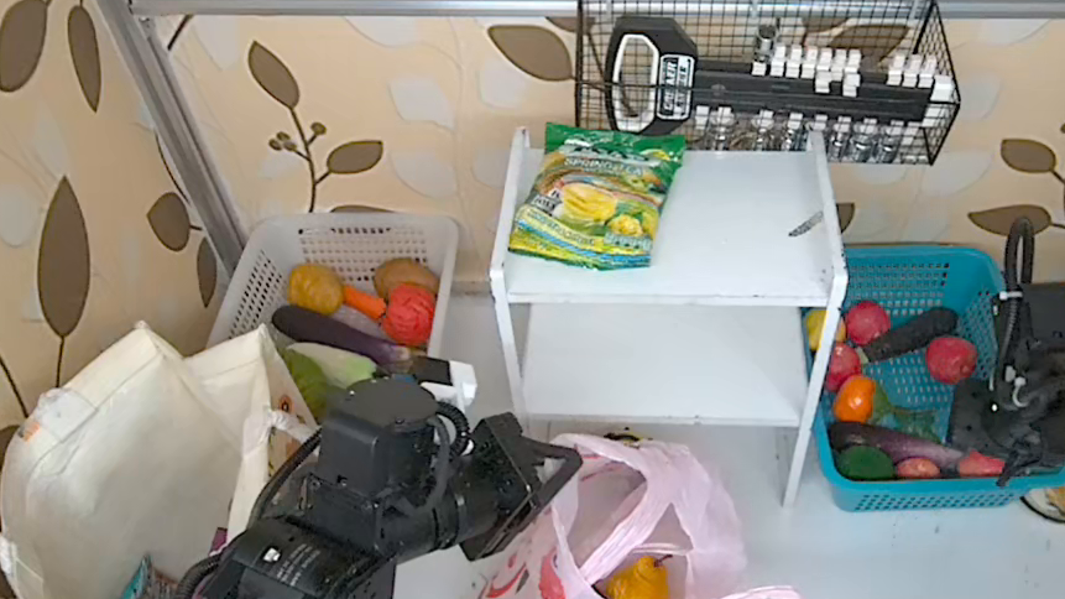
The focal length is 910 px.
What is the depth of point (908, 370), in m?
1.14
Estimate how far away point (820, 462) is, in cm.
94.0
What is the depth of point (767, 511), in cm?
102.6
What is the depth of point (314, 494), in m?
0.54
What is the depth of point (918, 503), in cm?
97.7
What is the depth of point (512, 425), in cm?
63.6
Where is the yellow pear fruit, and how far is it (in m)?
(646, 582), 0.880 m
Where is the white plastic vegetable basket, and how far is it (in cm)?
(254, 293), 111.5 cm
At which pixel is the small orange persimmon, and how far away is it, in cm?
(854, 399), 104.5 cm
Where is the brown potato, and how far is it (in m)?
(322, 291), 1.140 m
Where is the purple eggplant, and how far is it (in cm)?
(299, 324), 113.6 cm
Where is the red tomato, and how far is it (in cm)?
(410, 312), 109.1 cm
